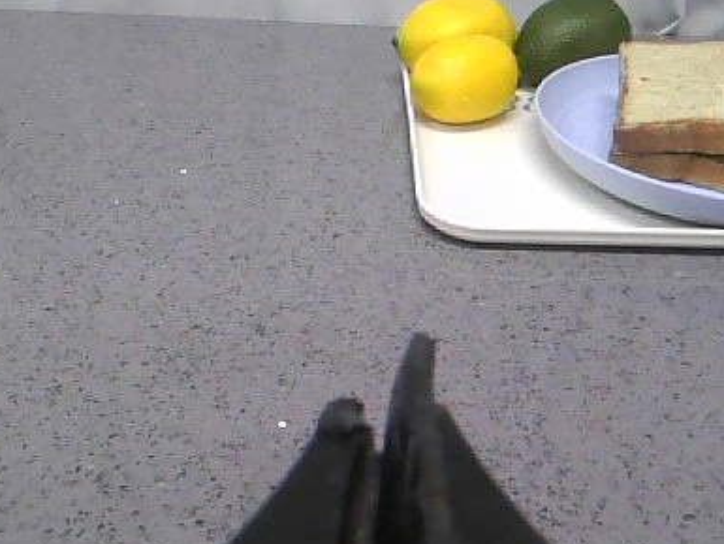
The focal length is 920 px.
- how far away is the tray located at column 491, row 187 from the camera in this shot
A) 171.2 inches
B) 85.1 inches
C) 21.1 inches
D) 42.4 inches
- C
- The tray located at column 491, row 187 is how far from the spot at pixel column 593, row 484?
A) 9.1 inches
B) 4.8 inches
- A
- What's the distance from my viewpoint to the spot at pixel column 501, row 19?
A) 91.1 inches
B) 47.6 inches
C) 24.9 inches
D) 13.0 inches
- C
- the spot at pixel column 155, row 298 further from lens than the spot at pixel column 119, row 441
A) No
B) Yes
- B
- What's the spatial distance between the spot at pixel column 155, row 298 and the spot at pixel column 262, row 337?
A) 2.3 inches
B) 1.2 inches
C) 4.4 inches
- A
